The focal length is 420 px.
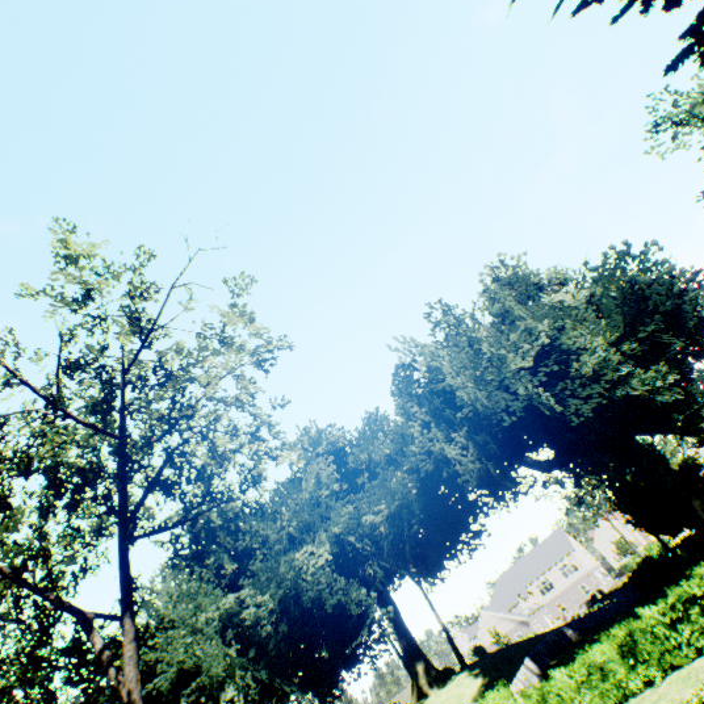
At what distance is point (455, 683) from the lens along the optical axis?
1478 inches

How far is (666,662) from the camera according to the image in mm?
14762

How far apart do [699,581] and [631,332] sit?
15253mm

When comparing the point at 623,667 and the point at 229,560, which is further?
the point at 229,560

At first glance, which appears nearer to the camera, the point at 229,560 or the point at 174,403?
the point at 174,403

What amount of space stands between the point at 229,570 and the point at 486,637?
4994 centimetres

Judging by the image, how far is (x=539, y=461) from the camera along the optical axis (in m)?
32.5

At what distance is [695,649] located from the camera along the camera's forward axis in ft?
47.6

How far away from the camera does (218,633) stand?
2995cm

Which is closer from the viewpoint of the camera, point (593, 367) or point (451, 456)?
point (593, 367)

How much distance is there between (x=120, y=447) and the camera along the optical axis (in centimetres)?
1565

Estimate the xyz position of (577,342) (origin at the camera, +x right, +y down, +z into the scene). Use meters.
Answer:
(13.50, -0.50, 25.09)

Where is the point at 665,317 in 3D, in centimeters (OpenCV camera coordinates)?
(2015, -214, 2697)

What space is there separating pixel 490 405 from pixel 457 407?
7.13 m

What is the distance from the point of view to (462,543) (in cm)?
4290

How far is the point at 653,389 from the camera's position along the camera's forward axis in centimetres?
2344

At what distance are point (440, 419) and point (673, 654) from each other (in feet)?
60.5

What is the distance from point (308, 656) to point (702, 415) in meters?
35.5

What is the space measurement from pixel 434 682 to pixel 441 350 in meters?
33.7

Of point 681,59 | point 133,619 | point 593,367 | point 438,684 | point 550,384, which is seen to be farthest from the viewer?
point 438,684

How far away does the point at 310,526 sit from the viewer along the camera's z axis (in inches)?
1488

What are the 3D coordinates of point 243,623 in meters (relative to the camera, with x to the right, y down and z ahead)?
(-8.13, 20.46, 30.61)

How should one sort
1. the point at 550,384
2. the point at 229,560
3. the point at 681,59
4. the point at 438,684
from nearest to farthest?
the point at 681,59, the point at 550,384, the point at 229,560, the point at 438,684
